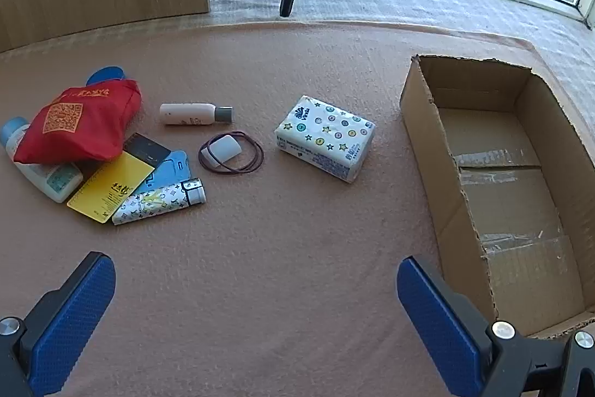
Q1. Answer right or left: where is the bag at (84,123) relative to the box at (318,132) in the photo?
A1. left

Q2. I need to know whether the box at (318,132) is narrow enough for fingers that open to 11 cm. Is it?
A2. yes

